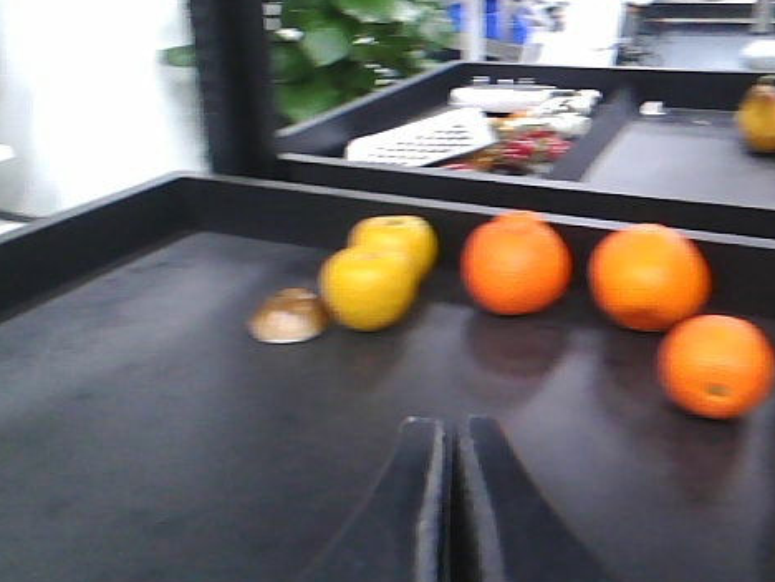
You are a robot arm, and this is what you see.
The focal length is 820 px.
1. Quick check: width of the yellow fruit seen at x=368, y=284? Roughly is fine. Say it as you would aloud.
nine centimetres
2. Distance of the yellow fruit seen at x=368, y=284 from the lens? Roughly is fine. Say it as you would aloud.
seventy-one centimetres
